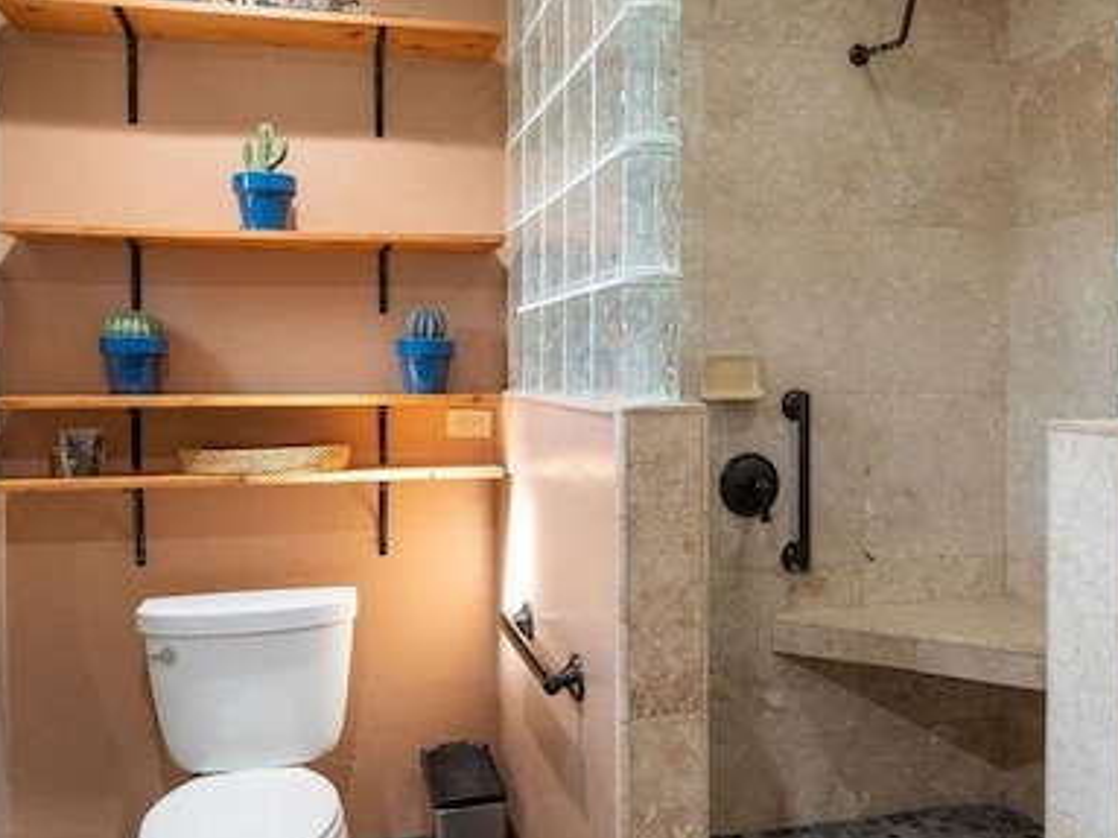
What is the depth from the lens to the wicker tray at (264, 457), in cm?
216.8
